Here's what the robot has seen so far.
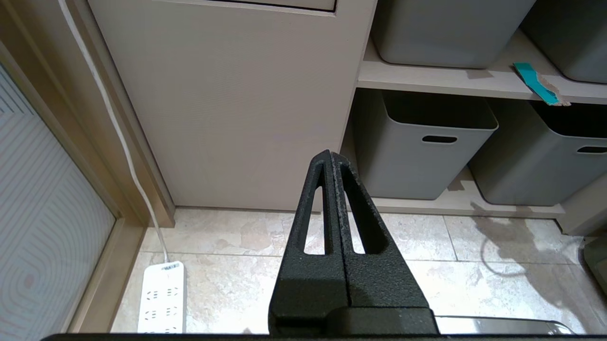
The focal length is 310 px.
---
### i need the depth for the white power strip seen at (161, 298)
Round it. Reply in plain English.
Approximately 0.72 m.

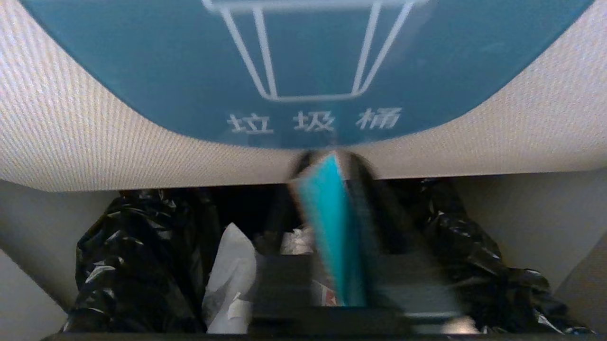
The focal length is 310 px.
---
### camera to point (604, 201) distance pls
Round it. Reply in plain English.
I'd say 0.21 m.

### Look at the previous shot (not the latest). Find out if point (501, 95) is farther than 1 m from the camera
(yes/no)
no

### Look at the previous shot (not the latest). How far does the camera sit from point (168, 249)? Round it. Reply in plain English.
Close to 0.82 m.

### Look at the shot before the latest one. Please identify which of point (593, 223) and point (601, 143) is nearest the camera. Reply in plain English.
Point (601, 143) sits closer.

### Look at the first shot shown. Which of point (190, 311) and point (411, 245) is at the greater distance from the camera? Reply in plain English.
Point (411, 245) lies farther out.

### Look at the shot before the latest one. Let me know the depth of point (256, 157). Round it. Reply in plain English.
I'd estimate 0.71 m.

